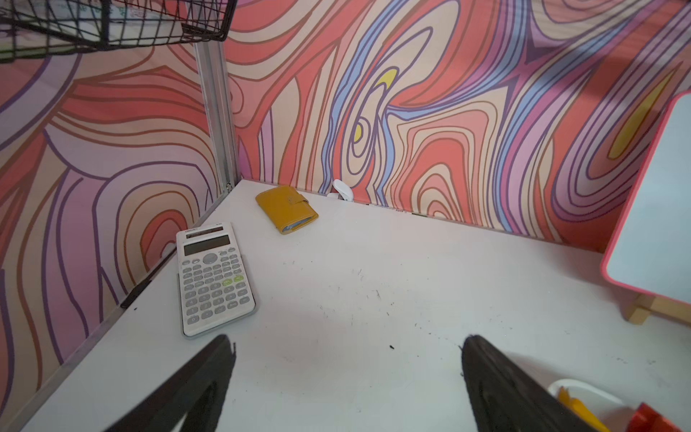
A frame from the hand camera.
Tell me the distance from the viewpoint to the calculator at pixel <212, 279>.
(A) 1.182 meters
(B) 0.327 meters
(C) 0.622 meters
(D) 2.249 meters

(B)

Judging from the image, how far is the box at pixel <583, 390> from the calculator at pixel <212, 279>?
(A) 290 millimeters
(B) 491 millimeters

(B)

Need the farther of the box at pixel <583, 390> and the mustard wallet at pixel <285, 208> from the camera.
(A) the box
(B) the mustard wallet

(B)

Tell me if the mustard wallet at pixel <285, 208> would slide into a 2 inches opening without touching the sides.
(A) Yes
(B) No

(B)

